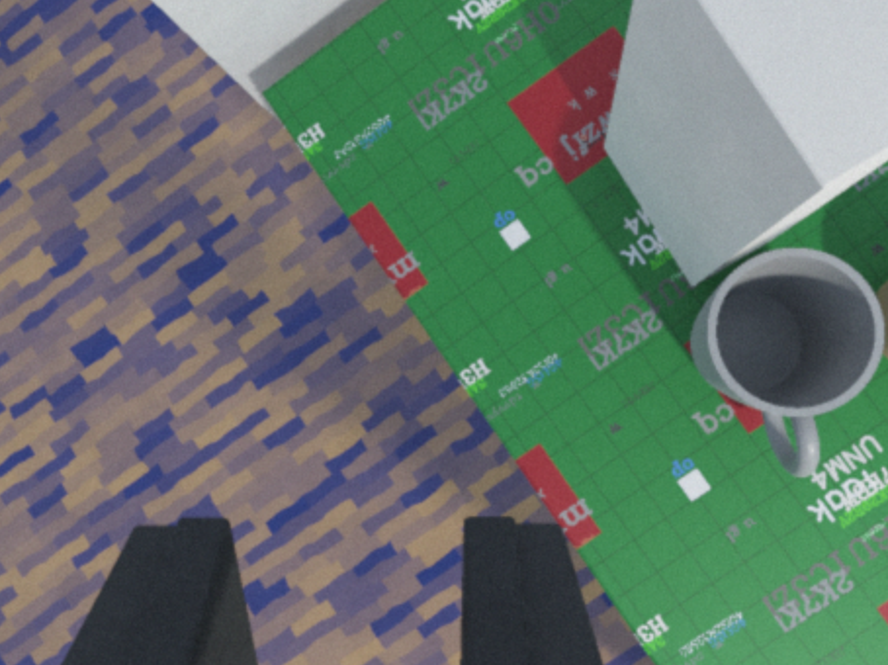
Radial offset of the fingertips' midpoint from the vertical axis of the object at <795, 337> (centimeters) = 13.9
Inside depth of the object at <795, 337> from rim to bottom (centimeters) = 9.3
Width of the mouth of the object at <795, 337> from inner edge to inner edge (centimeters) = 7.0
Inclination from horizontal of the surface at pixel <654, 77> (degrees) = 90
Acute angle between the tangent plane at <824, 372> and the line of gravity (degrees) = 4
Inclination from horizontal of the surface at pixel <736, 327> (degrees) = 0
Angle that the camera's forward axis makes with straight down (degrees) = 8
